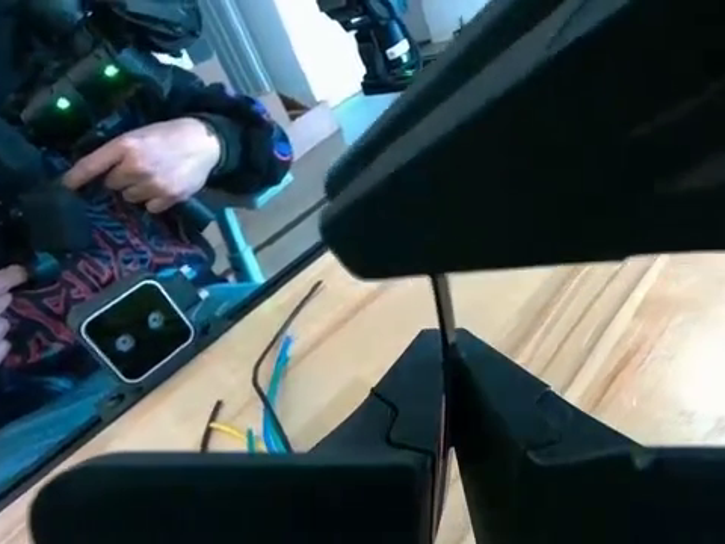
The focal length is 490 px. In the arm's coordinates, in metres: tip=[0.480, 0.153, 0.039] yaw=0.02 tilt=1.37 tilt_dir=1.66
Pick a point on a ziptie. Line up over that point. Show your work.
Ziptie: pixel (443, 340)
Where the gripper would land: (531, 528)
Error right in the picture ≈ -0.001 m
Error up in the picture ≈ -0.007 m (as if seen from straight overhead; perspective puts the point's pixel above the landing spot)
Picture right, in the arm's axes = (cos(yaw), sin(yaw)) = (cos(0.02), sin(0.02)) = (1.000, 0.020)
Picture up, in the arm's axes = (-sin(yaw), cos(yaw)) = (-0.020, 1.000)
Move = error right · picture right + error up · picture up = -0.001 · (1.000, 0.020) + (-0.007) · (-0.020, 1.000) = (-0.001, -0.007) m
New position = tip + move = (0.480, 0.153) + (-0.001, -0.007) = (0.479, 0.146) m
Distance to move = √((-0.001)² + (-0.007)²) = 0.007 m
Lined up already (within 0.02 m)? 0.007 < 0.02, so yes
